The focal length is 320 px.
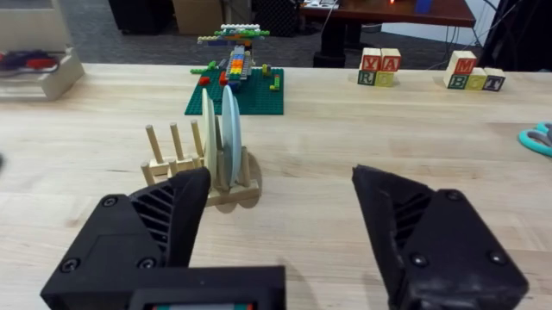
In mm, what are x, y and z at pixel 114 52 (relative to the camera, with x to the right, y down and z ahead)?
(-1528, -911, 2912)

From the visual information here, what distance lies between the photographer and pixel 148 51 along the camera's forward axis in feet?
9.580

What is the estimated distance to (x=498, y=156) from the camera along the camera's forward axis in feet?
1.404

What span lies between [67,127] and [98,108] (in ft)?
0.194

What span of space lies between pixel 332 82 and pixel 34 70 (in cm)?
52.6

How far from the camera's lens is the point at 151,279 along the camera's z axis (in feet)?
0.326

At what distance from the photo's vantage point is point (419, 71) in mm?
620

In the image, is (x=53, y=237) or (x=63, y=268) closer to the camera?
(x=63, y=268)

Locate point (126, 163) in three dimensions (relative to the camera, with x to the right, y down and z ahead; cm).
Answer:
(-20.6, 1.7, 42.3)

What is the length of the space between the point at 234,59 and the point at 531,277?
45.3 centimetres

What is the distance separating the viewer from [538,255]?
31.3 cm

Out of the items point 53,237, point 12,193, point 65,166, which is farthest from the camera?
point 65,166

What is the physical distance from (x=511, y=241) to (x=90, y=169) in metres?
0.503

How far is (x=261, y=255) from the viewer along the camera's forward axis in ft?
1.038

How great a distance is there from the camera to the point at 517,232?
33.4 cm

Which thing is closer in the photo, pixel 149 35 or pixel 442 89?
pixel 442 89

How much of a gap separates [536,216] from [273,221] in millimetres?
291

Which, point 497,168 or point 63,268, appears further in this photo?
point 497,168

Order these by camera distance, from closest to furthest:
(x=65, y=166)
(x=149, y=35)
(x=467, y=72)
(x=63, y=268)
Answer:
(x=63, y=268), (x=65, y=166), (x=467, y=72), (x=149, y=35)

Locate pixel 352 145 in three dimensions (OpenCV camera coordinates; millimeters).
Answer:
(103, -8, 448)

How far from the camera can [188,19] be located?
311.6 cm

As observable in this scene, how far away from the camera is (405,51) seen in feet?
8.961

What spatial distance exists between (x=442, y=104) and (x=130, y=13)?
3379 millimetres
